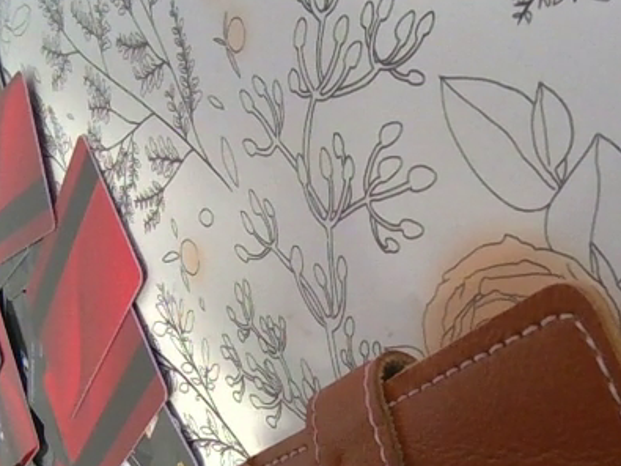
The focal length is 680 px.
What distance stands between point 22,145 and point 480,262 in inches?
7.71

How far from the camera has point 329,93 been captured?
0.12 m

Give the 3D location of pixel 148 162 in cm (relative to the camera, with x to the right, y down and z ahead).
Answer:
(-4.0, -1.8, 18.0)

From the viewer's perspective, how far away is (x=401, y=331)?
11.3 centimetres

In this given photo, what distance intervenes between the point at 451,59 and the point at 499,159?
0.67 inches

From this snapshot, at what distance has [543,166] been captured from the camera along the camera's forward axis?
88mm

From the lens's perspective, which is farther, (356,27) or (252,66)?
(252,66)

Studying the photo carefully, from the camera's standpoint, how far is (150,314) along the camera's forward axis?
7.52 inches

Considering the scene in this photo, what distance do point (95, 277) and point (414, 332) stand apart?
0.13 metres

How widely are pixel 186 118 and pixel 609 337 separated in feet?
0.39

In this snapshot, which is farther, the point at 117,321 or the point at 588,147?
the point at 117,321

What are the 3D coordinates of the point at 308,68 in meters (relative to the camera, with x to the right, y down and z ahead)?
(0.000, -0.029, 0.125)

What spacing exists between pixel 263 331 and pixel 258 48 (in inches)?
2.29

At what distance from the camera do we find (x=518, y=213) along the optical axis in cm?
9.2

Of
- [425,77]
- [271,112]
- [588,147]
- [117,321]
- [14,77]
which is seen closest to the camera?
[588,147]

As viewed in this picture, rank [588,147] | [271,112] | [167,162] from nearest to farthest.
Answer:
[588,147]
[271,112]
[167,162]

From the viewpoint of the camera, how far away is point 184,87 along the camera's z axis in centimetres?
16.1

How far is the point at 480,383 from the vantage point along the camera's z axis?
8.2cm

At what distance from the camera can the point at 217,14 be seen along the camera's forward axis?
147 mm

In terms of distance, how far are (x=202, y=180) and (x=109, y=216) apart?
54 mm

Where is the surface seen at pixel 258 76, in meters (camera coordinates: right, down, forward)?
(-0.010, -0.031, 0.138)

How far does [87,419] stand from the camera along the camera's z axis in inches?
9.18
